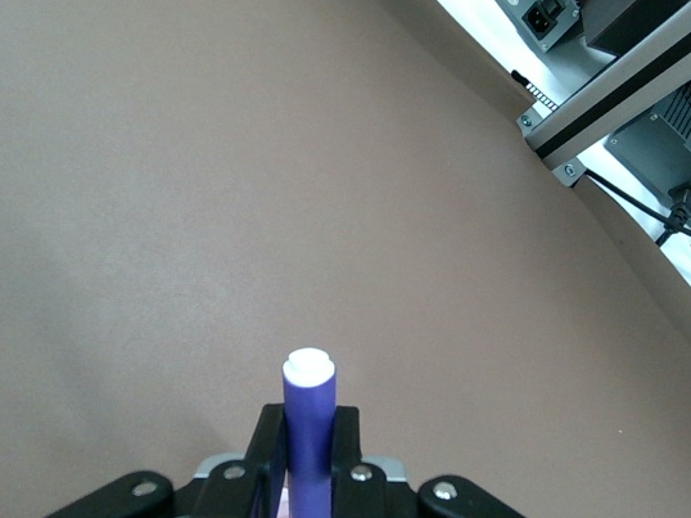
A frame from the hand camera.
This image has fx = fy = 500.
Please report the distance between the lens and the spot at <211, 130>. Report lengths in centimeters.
Looks like 34.9 centimeters.
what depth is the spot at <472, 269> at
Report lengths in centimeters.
I'd say 38.1 centimeters.
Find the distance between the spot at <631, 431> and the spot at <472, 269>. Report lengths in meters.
Roughly 0.174 meters.
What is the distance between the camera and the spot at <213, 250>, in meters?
0.324 meters or so.
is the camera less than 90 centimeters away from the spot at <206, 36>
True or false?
True.
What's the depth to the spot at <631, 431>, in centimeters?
Its depth is about 38.2 centimeters.
